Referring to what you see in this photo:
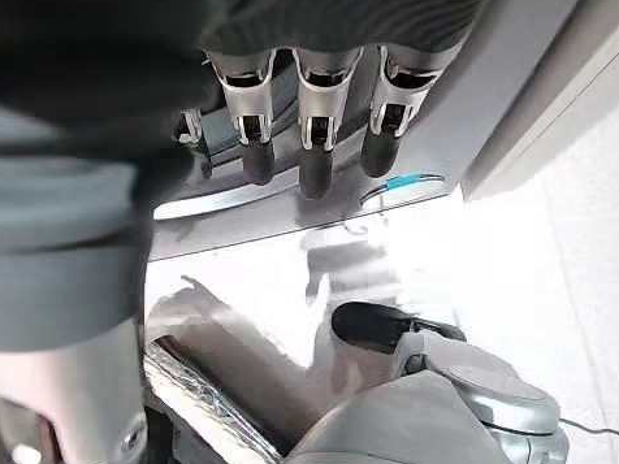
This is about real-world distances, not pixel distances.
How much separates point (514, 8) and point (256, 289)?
482 millimetres

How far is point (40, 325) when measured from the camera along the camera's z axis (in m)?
0.06

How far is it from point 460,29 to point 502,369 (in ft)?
1.03

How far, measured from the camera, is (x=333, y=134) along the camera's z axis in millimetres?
171

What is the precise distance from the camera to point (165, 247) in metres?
0.64

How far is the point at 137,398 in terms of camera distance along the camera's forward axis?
82mm

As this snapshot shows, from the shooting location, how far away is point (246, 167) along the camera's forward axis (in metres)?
0.18

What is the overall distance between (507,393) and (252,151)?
23.5 centimetres

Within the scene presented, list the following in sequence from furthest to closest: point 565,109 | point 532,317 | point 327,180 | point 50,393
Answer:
point 532,317 → point 565,109 → point 327,180 → point 50,393

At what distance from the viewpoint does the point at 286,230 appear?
644 millimetres

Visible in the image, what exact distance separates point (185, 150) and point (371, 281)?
56.9cm

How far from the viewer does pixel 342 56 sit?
129 millimetres

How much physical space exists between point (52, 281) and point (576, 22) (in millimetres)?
315

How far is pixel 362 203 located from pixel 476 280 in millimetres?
192

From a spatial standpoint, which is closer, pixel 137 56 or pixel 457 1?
pixel 137 56

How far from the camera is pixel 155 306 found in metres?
0.67

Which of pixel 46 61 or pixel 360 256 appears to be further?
pixel 360 256

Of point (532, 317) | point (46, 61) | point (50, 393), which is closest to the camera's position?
point (46, 61)

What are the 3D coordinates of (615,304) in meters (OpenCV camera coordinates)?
(0.392, 0.097, 0.568)

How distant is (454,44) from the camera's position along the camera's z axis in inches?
3.97

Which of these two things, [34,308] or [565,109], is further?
[565,109]

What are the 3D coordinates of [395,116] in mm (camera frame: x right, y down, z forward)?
(29, -40, 153)

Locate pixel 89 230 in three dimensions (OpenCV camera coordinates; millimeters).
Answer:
(-32, 0, 58)
